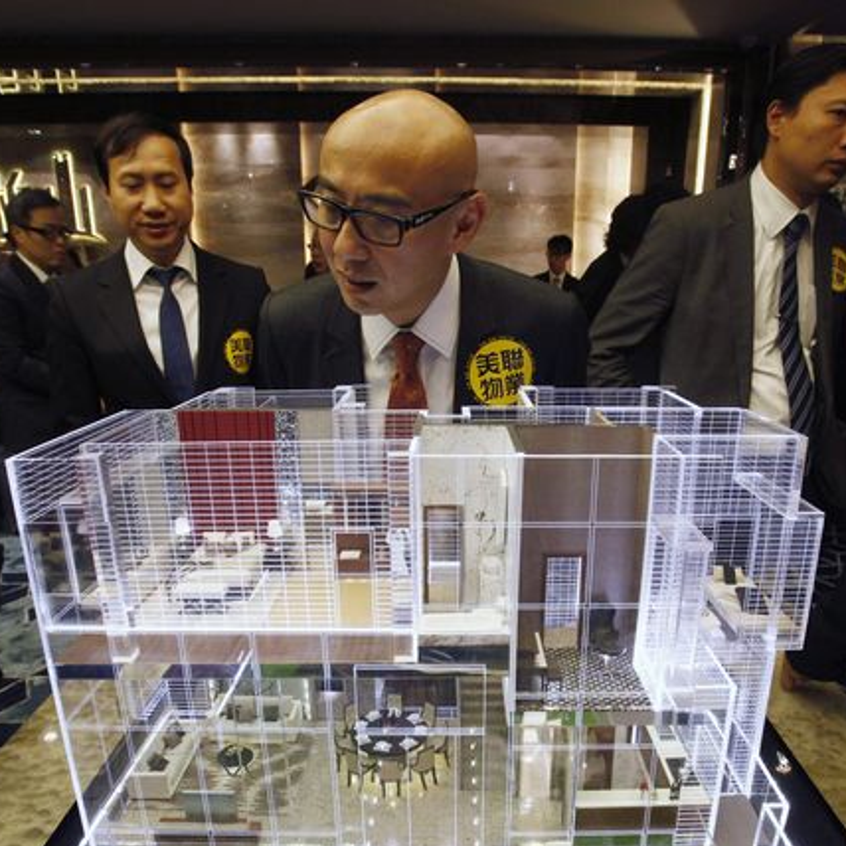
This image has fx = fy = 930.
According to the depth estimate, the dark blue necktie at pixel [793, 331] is 1.21 m from the camera.
